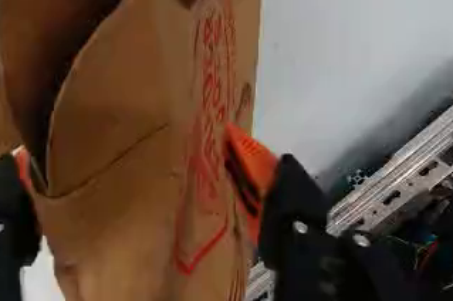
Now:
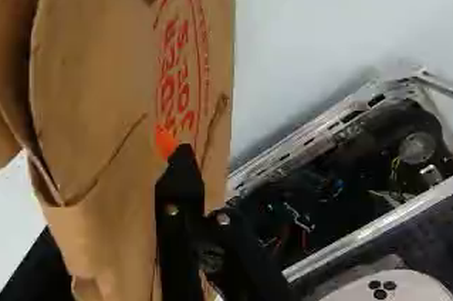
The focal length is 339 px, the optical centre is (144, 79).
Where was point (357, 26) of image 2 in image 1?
[436, 1]
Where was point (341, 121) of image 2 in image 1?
[441, 160]
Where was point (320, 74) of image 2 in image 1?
[383, 83]
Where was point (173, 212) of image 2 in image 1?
on the gripper
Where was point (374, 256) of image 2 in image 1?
out of view
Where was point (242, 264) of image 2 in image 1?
on the gripper
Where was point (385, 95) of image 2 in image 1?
out of view
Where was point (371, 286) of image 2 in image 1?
out of view
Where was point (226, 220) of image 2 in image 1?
on the gripper
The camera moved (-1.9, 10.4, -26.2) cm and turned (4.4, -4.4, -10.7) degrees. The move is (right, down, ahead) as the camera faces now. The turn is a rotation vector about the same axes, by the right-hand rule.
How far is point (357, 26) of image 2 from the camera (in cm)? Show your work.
In image 1: (436, 1)
Lens distortion: too large to triangulate
Depth ≈ 62.5 cm
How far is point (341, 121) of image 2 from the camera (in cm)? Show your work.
In image 1: (441, 160)
Lens distortion: too large to triangulate
Depth ≈ 59.2 cm
